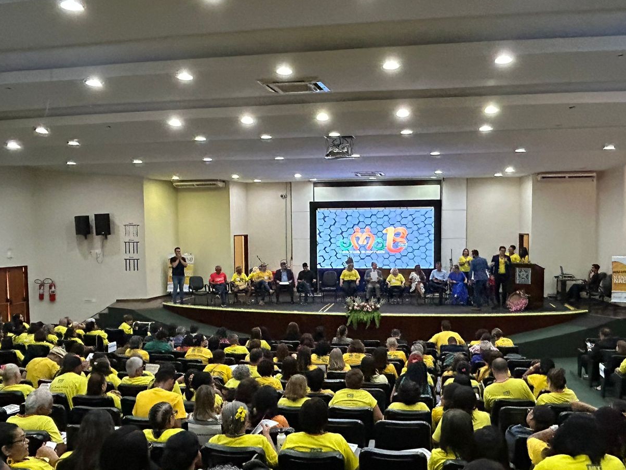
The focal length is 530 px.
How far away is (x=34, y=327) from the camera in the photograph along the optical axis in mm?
8723

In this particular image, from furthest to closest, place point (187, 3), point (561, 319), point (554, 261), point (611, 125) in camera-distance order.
1. point (554, 261)
2. point (561, 319)
3. point (611, 125)
4. point (187, 3)

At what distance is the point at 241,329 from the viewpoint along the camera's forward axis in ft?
43.4

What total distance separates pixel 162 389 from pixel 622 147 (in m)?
10.4

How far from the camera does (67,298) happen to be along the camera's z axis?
621 inches

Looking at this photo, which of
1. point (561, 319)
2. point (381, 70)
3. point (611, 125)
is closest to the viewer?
point (381, 70)

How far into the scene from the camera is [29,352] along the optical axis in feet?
25.1

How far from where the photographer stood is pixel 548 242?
602 inches

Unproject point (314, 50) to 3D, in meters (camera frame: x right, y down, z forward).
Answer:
(0.02, -2.01, 5.82)

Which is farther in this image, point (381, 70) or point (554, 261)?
point (554, 261)

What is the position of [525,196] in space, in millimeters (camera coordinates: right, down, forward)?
(6668, -1191, 16200)

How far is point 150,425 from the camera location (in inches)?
139

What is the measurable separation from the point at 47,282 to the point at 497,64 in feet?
47.0

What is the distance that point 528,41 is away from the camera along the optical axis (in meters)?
5.36

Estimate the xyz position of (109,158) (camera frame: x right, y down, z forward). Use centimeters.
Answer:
(-464, -173, 1235)

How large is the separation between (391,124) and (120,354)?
568cm

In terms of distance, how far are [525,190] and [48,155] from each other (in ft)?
43.4

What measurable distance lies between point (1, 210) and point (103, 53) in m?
10.2

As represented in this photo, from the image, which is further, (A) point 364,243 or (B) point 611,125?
(A) point 364,243

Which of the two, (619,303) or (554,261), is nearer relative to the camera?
(619,303)

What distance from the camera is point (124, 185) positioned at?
15.8m

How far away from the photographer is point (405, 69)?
6.06m

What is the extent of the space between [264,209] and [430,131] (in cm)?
1004
